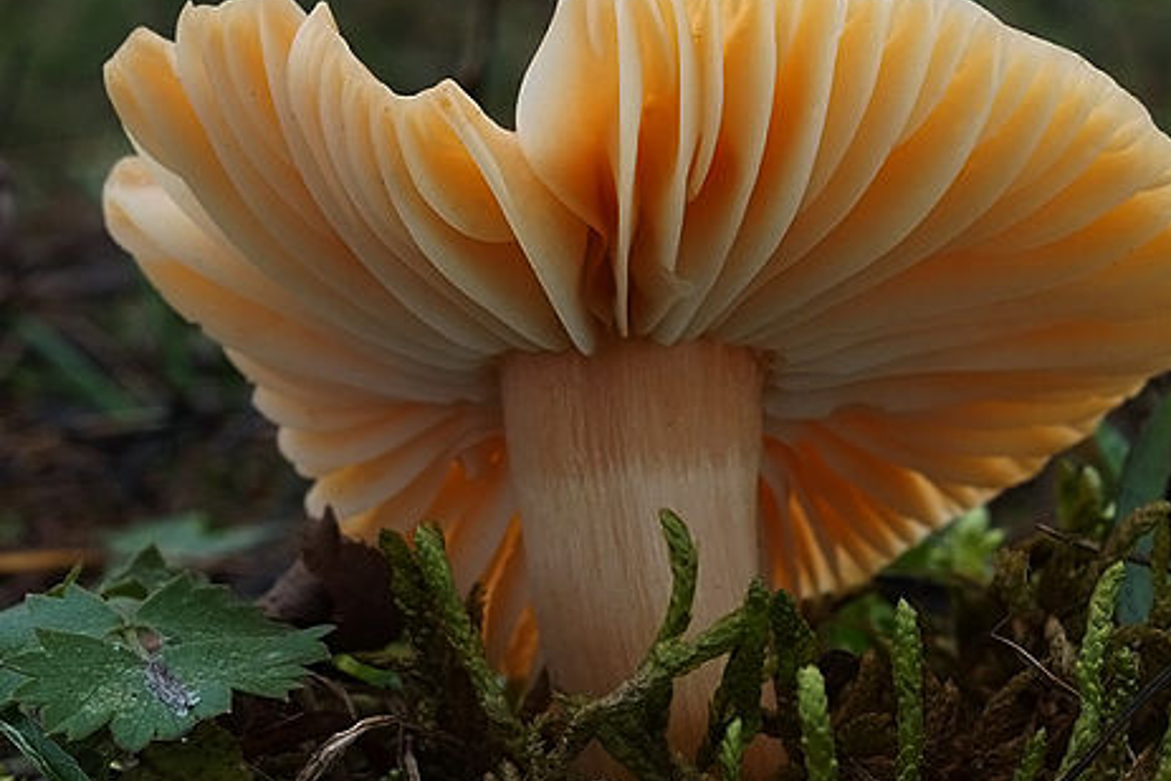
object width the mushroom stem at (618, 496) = 1.3 cm
